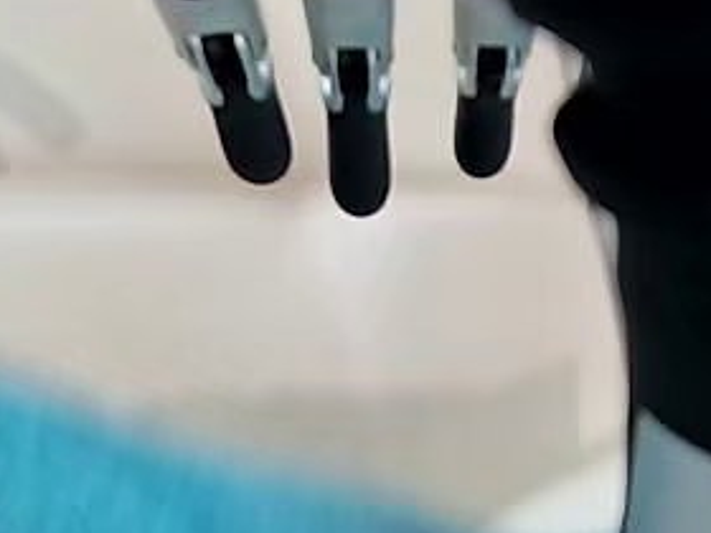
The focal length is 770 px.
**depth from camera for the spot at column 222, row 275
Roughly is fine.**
It's about 309 millimeters away.

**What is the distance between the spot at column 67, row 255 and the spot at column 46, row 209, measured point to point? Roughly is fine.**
Approximately 16 millimeters.

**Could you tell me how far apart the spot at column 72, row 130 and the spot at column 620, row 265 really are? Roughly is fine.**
My estimate is 250 millimeters.

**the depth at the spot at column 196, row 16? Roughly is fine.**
Close to 143 millimeters.

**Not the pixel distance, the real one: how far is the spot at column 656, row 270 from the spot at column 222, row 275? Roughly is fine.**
About 260 millimeters apart.

